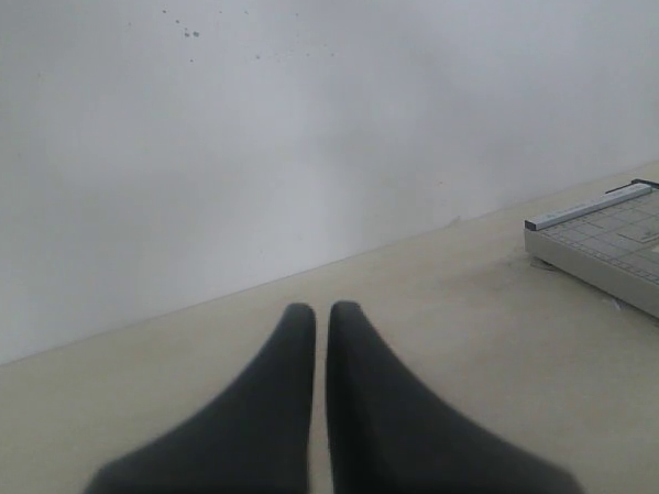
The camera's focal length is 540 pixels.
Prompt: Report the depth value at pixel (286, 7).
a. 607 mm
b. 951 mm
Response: a

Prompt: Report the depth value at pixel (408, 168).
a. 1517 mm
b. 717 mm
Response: b

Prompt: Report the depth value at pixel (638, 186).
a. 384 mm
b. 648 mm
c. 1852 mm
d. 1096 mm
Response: b

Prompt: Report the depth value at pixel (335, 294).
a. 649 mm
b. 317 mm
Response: a

